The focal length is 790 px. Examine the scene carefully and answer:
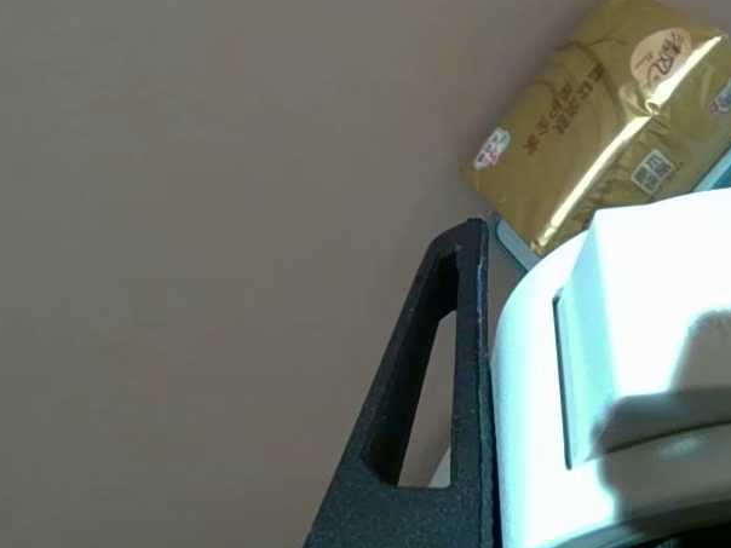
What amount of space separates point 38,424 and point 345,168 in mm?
219

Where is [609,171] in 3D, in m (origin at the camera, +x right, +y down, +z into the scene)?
(0.126, -0.053, 0.393)

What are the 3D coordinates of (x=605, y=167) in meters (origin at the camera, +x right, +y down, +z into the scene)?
(0.124, -0.054, 0.393)

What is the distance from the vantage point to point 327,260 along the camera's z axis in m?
0.479

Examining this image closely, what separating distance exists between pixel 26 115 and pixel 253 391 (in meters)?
0.214

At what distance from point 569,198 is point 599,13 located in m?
0.118

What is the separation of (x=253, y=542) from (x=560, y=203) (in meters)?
0.349

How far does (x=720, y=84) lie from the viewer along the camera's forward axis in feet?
1.257

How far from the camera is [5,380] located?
438mm

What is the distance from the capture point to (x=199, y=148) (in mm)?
410

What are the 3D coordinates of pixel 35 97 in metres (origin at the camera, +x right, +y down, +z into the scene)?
(-0.141, -0.077, 0.369)

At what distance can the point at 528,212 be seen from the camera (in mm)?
418

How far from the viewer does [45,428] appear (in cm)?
46.4

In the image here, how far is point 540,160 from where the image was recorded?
420 mm

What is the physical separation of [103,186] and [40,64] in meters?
0.064

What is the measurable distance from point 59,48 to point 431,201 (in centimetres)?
21.8

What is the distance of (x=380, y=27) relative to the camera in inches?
16.21

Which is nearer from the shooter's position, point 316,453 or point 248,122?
point 248,122

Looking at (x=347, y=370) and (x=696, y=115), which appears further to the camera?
(x=347, y=370)

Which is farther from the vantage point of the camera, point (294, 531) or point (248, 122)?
point (294, 531)

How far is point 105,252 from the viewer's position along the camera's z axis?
16.55 inches
